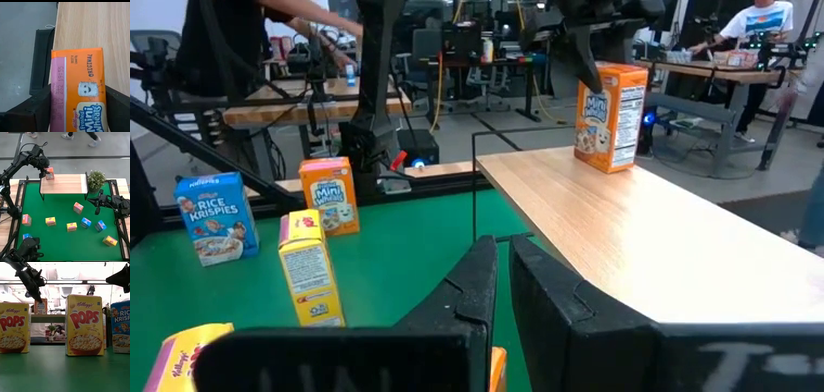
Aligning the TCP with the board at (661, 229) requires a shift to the right.
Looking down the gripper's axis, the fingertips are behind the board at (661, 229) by 19.4 cm.
